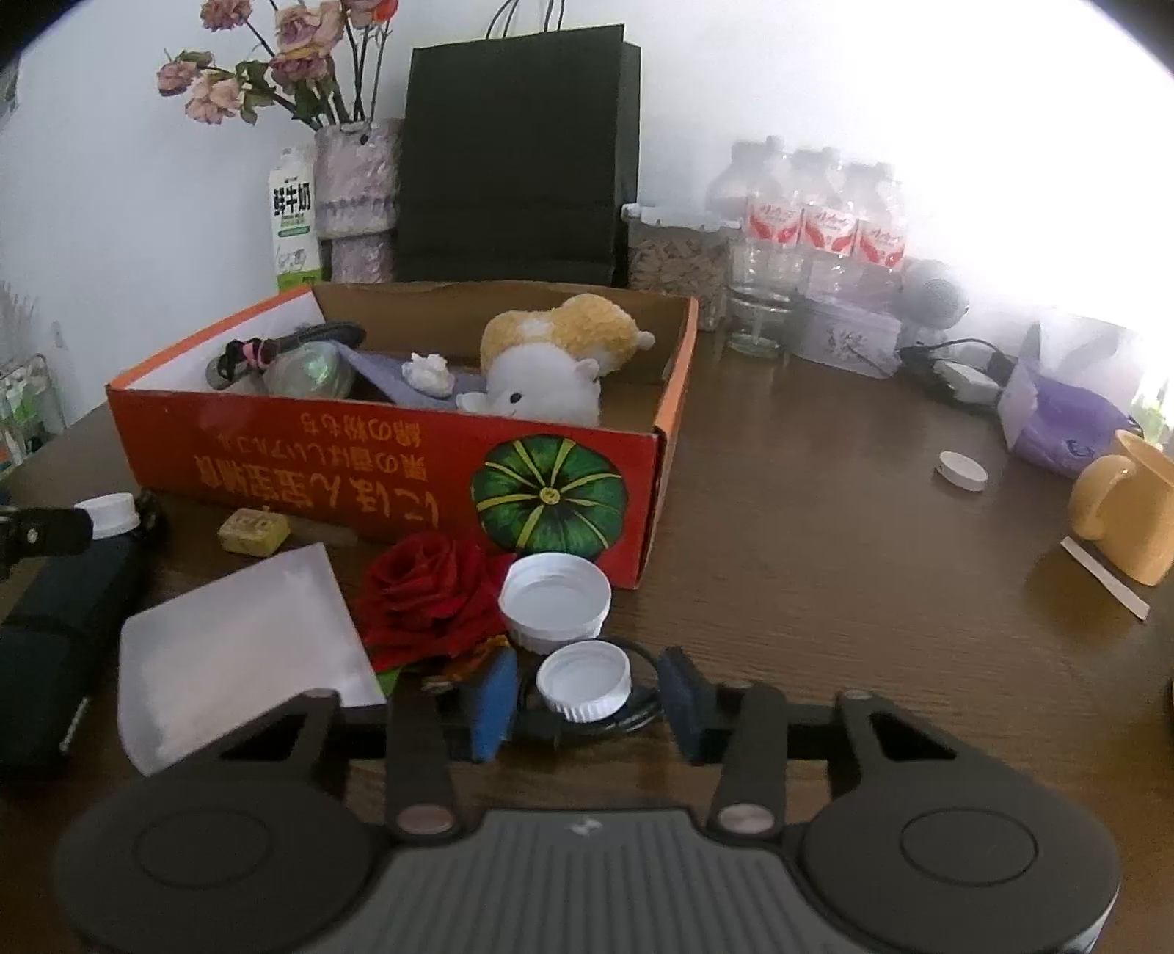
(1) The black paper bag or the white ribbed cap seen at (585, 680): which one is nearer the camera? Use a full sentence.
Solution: In the depth comparison of the black paper bag and the white ribbed cap seen at (585, 680), the closer one is the white ribbed cap.
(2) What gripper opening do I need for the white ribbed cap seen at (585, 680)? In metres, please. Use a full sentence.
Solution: Measured across, the white ribbed cap seen at (585, 680) comes to 0.030 metres.
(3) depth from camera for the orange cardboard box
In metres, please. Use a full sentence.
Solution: The distance from the camera to the orange cardboard box is 0.209 metres.
